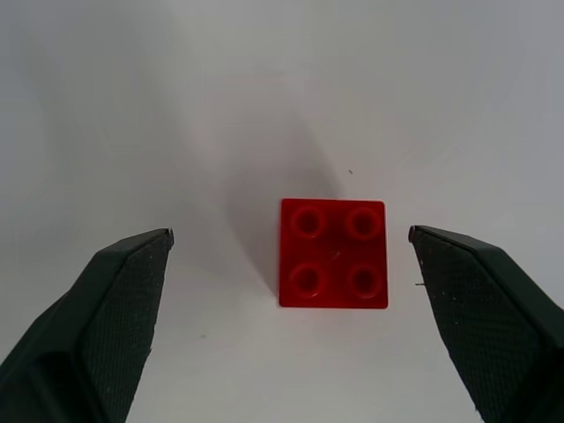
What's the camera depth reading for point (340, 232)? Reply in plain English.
Somewhere near 10.5 centimetres.
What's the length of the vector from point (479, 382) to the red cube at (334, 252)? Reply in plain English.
The distance is about 4.7 centimetres.
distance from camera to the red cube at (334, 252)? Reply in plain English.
About 10.3 centimetres.
